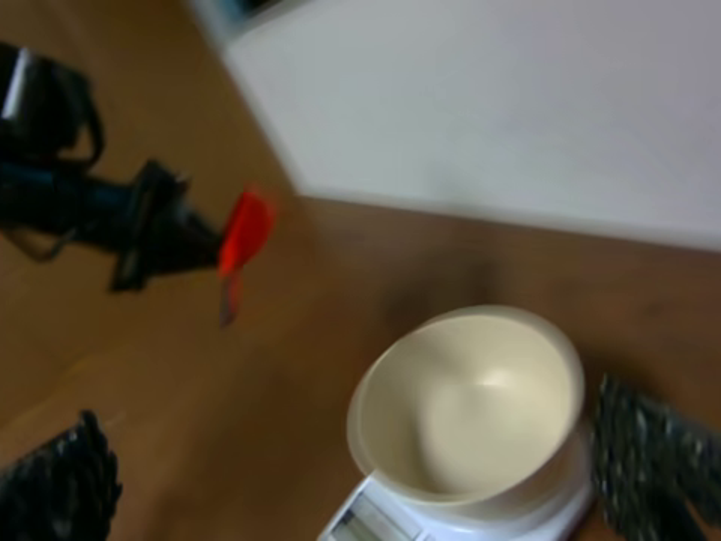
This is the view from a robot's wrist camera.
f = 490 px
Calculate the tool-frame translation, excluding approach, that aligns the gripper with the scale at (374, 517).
Right: 3.2 cm and down: 28.5 cm
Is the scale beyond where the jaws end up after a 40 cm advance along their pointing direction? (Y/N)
N
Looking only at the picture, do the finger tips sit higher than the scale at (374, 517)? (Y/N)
Y
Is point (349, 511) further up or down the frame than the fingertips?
Down
